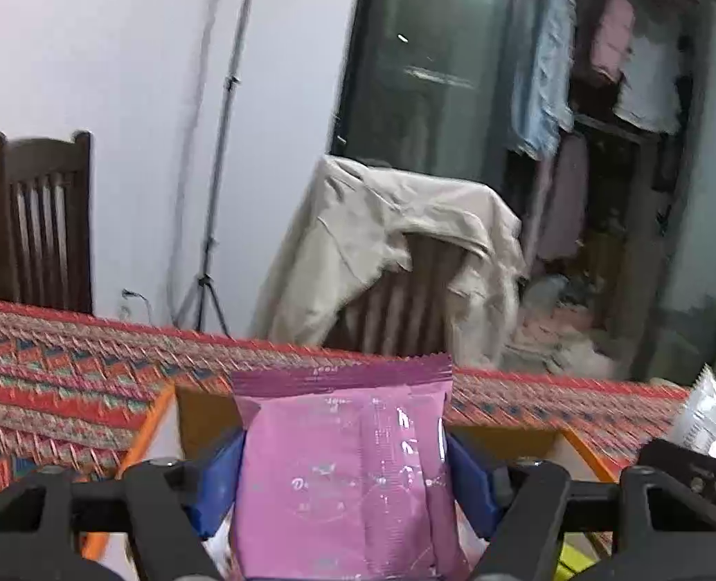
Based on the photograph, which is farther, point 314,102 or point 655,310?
point 655,310

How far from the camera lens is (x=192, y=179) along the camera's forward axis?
1686 mm

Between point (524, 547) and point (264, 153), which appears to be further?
point (264, 153)

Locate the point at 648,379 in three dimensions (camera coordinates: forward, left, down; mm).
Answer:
(2447, -1565, 463)

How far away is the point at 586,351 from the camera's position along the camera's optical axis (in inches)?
114.53

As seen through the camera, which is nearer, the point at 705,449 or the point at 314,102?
the point at 705,449

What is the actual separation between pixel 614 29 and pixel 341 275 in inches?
89.99

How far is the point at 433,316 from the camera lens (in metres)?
1.25

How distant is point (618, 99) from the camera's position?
2.66 metres

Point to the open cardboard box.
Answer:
(201, 411)

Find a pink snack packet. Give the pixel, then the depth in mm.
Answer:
[346,474], 127 mm

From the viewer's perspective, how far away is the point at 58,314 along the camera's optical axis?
0.60 m

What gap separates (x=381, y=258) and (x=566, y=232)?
2621 mm

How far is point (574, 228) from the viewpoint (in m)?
3.40

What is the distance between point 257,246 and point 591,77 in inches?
82.42

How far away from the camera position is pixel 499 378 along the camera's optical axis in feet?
2.21

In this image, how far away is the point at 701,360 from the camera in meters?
2.44

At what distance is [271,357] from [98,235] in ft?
2.69

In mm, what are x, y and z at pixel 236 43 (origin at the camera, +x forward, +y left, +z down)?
(1596, 409, -846)
